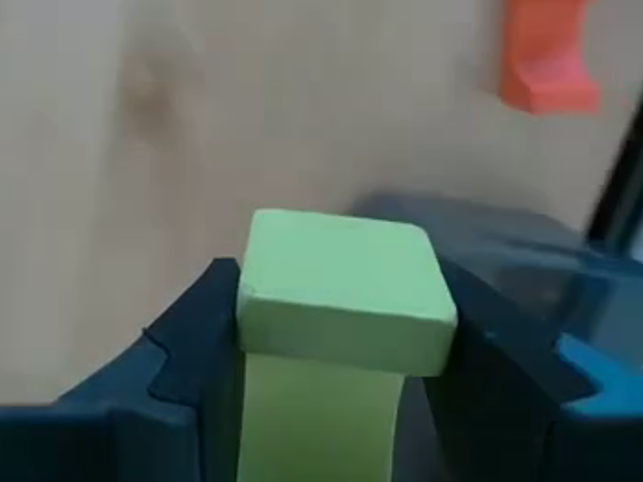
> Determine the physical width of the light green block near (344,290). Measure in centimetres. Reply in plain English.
The estimated width of the light green block near (344,290) is 3.0cm.
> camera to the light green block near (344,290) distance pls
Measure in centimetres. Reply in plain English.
The photo places the light green block near (344,290) at a depth of 8.2cm.
